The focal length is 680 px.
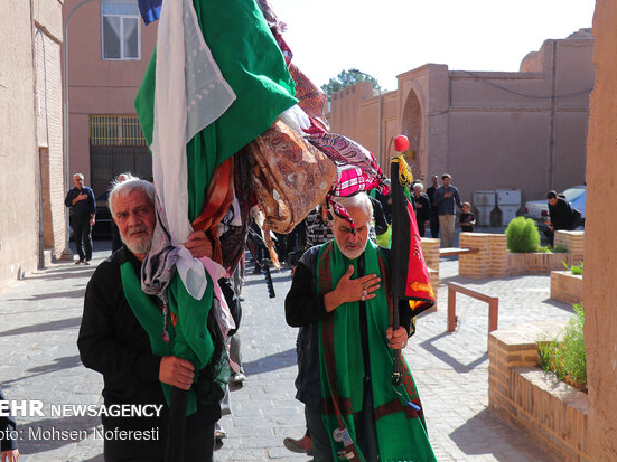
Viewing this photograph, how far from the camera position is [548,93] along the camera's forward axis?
27.3 meters

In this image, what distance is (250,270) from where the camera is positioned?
14.1m

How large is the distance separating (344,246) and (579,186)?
76.1ft

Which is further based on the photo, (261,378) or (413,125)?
(413,125)

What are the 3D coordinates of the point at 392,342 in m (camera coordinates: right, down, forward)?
(0.42, 0.56, 3.39)

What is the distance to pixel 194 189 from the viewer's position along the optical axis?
2409 millimetres

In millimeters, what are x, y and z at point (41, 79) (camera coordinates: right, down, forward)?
(-5913, -3354, 14951)

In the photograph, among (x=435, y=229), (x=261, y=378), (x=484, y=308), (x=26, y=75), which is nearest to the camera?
(x=261, y=378)

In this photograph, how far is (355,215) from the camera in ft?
11.8

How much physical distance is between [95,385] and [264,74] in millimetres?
4476

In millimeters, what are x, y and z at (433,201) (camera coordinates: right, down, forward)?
(3176, -738, 17197)

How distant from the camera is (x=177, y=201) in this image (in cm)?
241

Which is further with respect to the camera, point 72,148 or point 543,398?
point 72,148

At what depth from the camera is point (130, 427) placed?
8.88 feet

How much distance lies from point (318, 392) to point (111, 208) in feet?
4.75

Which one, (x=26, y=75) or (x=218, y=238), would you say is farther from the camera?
(x=26, y=75)

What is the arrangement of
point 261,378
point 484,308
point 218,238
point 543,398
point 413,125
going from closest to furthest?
point 218,238, point 543,398, point 261,378, point 484,308, point 413,125

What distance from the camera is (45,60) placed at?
15.3 metres

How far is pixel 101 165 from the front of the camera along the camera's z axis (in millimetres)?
24300

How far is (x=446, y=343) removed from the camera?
306 inches

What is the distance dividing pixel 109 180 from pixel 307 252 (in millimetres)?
21852

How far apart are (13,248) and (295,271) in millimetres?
9852

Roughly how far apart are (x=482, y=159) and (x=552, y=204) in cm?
1299
